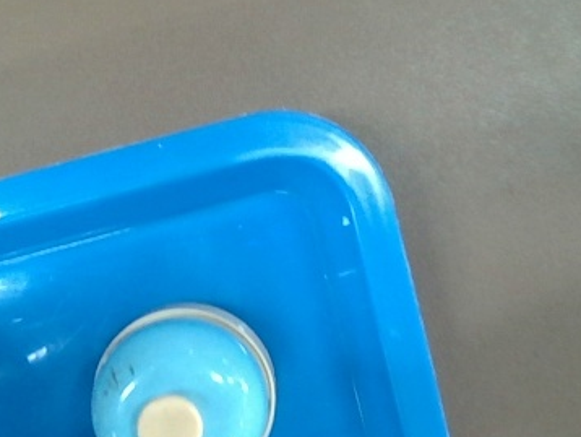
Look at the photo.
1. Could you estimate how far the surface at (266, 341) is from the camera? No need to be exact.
9in
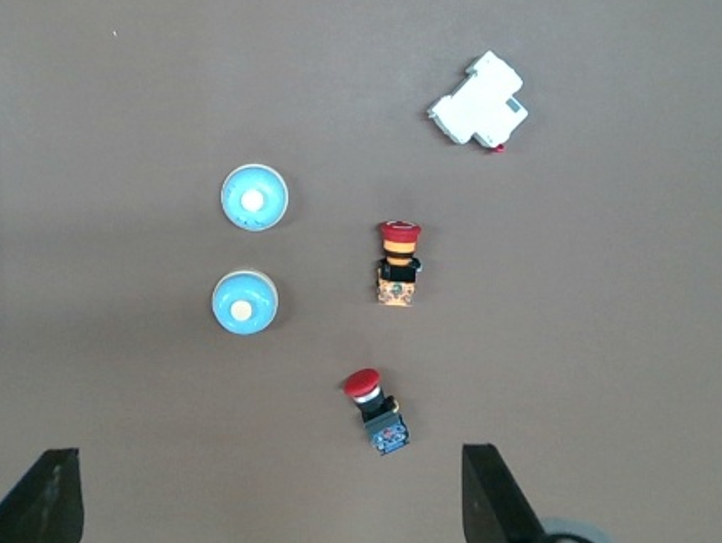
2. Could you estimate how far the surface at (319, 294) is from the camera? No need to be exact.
25in
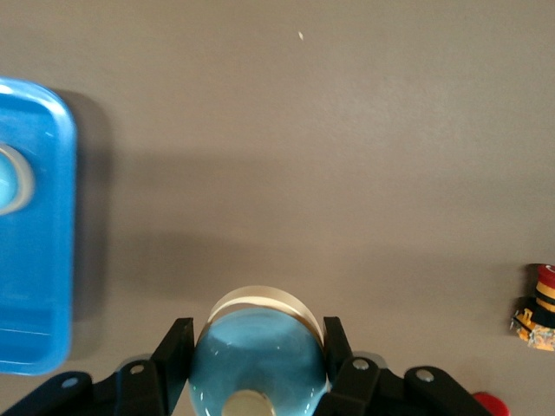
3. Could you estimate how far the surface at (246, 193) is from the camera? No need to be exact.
12in
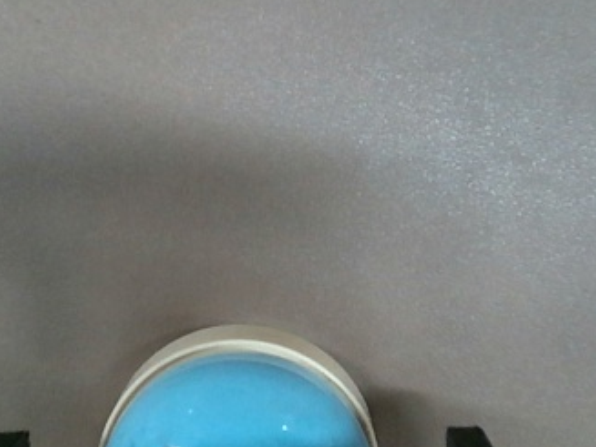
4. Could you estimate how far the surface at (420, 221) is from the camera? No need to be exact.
6in
